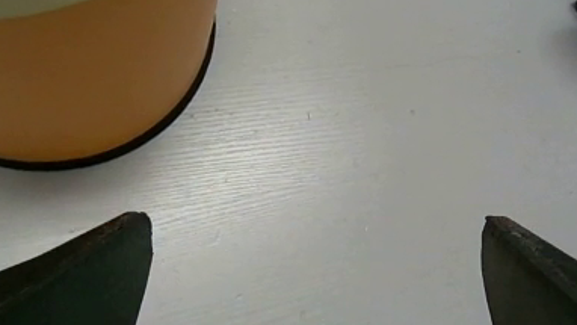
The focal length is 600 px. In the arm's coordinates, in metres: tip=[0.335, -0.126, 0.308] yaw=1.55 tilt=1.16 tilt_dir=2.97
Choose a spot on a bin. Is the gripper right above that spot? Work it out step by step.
Bin: pixel (46, 50)
Spot straight below the gripper: (195, 282)
Error right in the image ≈ -0.082 m
Error up in the image ≈ 0.076 m
Image right, in the arm's axes = (cos(yaw), sin(yaw)) = (cos(1.55), sin(1.55)) = (0.021, 1.000)
Image up, in the arm's axes = (-sin(yaw), cos(yaw)) = (-1.000, 0.021)
Move = error right · image right + error up · image up = -0.082 · (0.021, 1.000) + 0.076 · (-1.000, 0.021) = (-0.078, -0.080) m
New position = tip + move = (0.335, -0.126) + (-0.078, -0.080) = (0.257, -0.206) m
Distance to move = √((-0.078)² + (-0.080)²) = 0.112 m
Lined up (within 0.02 m)? 0.112 ≥ 0.02, so no
